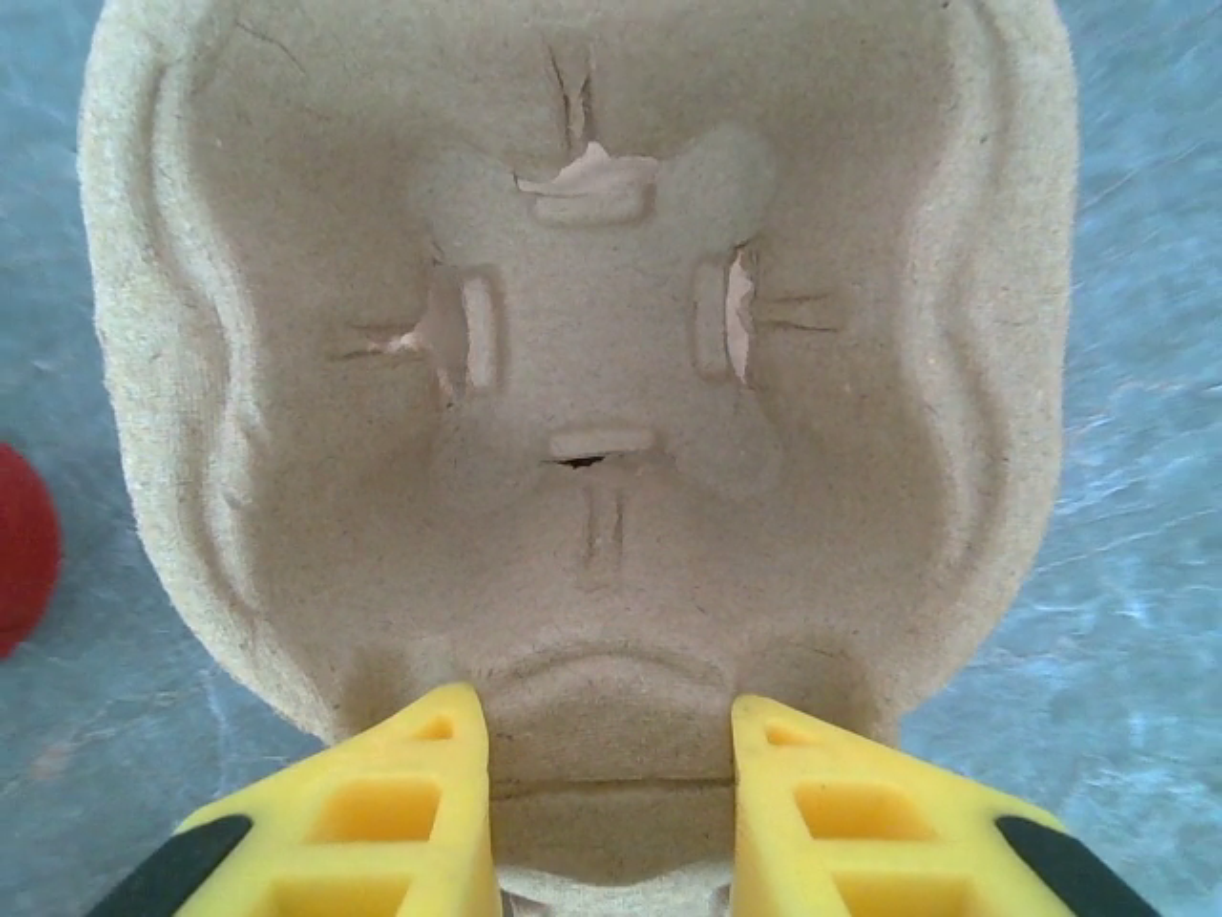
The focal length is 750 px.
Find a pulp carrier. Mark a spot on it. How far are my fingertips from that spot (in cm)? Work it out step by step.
Where the fingertips would meet: at (621, 733), depth ≈ 9.3 cm
Pulp carrier: at (573, 383), depth ≈ 13.0 cm
Forward = object depth - fingertip depth = 13.0 - 9.3 = 3.7 cm
Right of the fingertips ≈ -0.8 cm
Down from the fingertips ≈ -4.7 cm
Straight-line distance = √(forward² + right² + down²) = √(3.7² + (-0.8)² + (-4.7)²) = 6.0 cm
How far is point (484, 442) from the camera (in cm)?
12.9
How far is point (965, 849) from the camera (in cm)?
5.9
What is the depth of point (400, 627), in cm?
9.6
